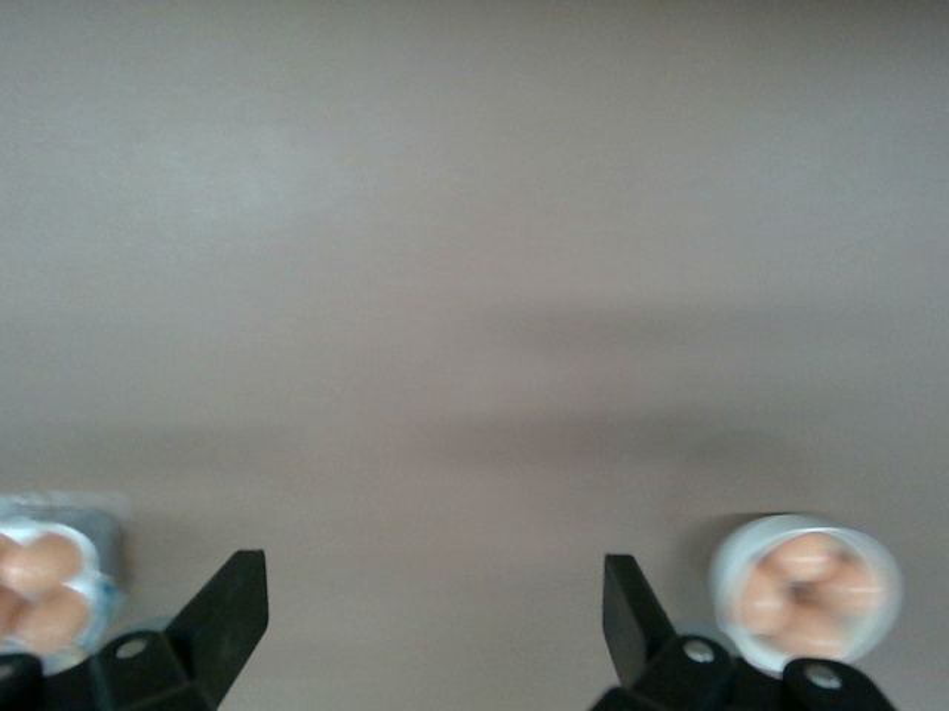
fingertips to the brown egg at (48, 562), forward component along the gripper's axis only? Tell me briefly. 22.6 cm from the fingertips.
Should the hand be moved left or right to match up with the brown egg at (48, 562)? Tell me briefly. My answer: left.
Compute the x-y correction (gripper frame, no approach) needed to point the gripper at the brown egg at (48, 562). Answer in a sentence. It's 28.9 cm left and 11.0 cm down.
